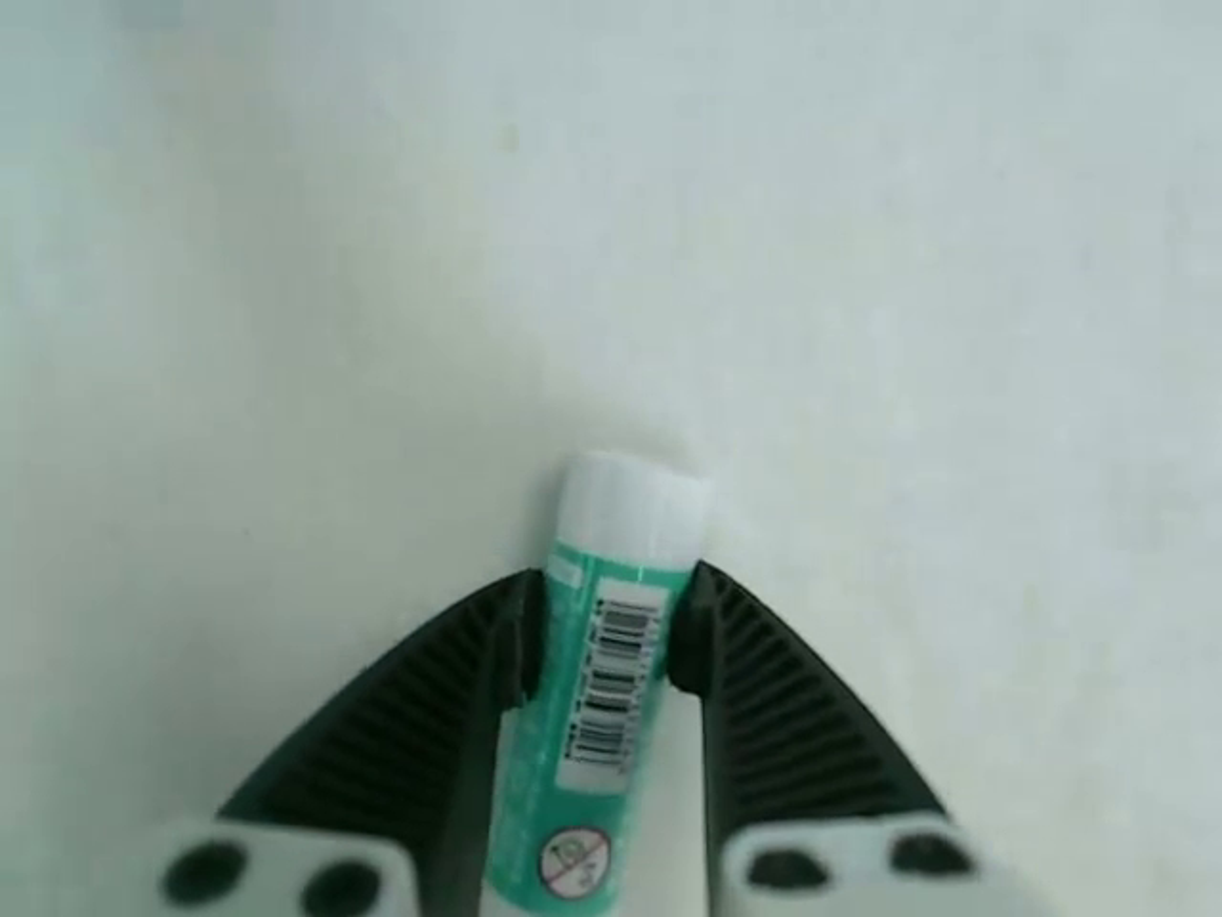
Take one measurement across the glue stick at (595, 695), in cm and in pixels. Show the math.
Real size ~ 1.9 cm
Edge pixels: (538, 682), (657, 709)
Size in the image = sqrt((657 - 538)**2 + (709 - 682)**2) = 122 px
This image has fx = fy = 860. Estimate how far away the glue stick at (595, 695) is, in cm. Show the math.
Distance = focal length * real size / size in the image = 860 * 1.9 / 122 = 13.4 cm
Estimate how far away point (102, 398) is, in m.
0.152
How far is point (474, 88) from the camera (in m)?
0.142
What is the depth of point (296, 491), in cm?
15.0
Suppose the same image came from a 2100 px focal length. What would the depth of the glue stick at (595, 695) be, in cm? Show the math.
Distance = focal length * real size / size in the image = 2100 * 1.9 / 122 = 32.7 cm
